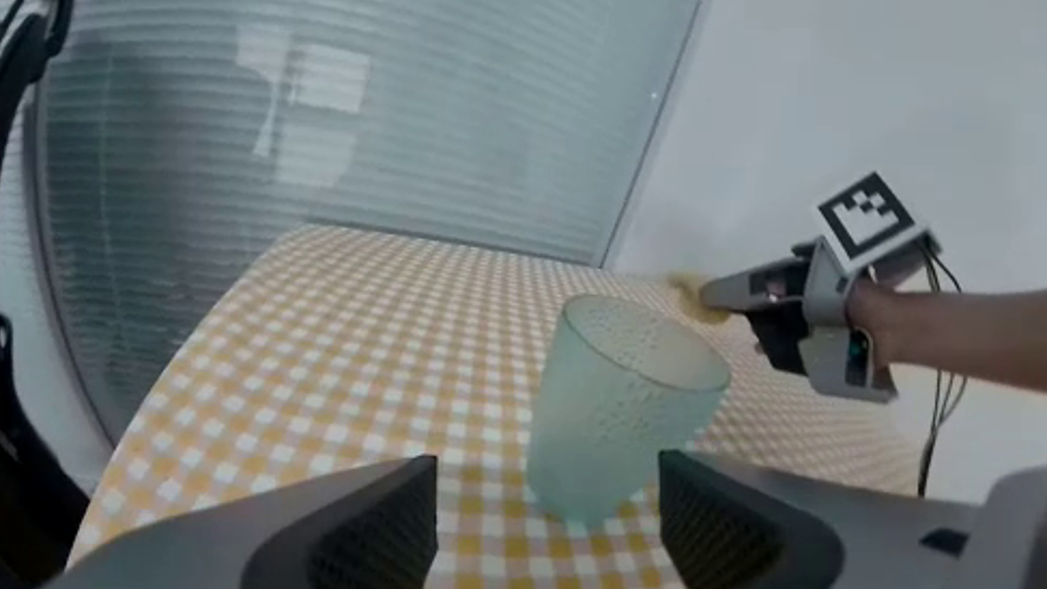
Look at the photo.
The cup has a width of 61 millimeters.
